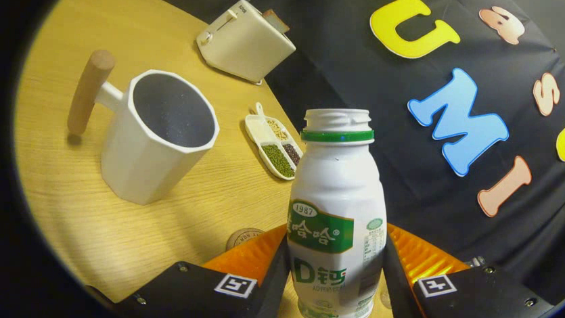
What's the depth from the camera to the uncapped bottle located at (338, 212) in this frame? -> Roughly 0.094 metres from the viewpoint.
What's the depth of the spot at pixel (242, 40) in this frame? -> Roughly 0.383 metres from the viewpoint.
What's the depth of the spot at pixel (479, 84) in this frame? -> Roughly 0.475 metres from the viewpoint.
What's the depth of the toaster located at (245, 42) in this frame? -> Roughly 0.390 metres from the viewpoint.
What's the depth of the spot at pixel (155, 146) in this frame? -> Roughly 0.107 metres from the viewpoint.
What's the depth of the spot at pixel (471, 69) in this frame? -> Roughly 0.476 metres from the viewpoint.
